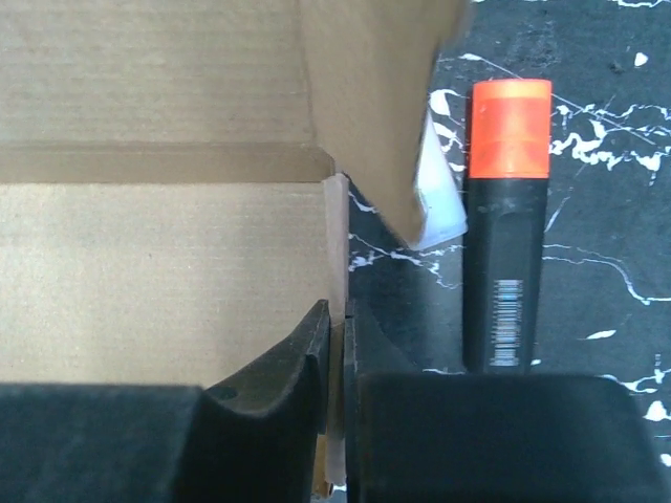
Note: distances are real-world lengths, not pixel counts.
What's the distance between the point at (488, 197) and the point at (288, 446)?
Approx. 11.7 cm.
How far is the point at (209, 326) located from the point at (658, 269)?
Approx. 17.2 cm.
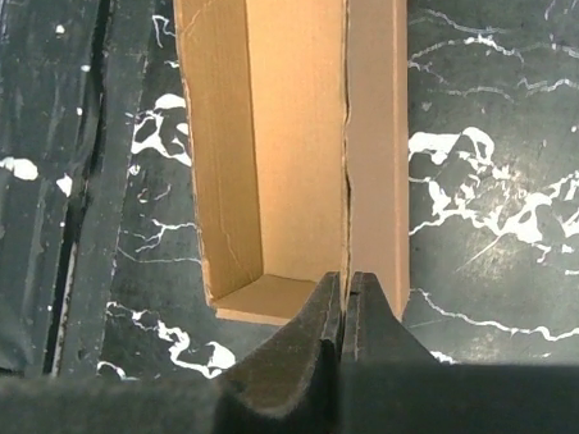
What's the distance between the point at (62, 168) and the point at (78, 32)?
Approx. 8.6 cm.
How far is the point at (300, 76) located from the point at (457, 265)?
Approx. 13.6 cm.
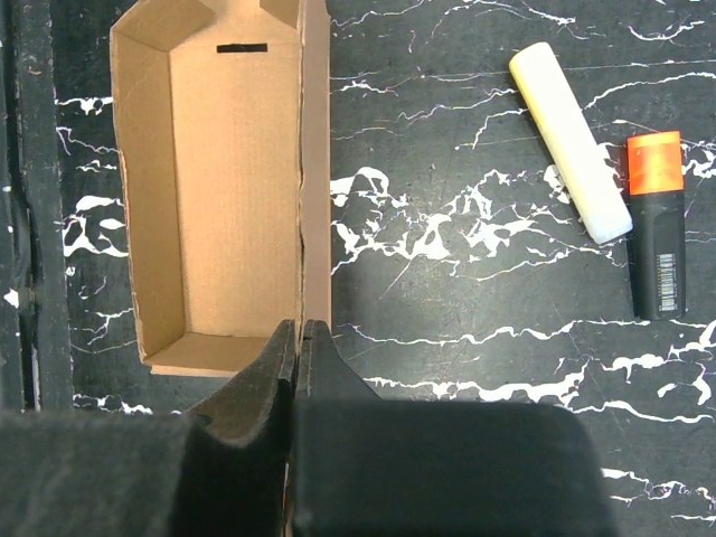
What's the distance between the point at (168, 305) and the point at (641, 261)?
Approx. 27.7 cm.
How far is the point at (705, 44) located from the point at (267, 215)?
Approx. 27.0 cm.
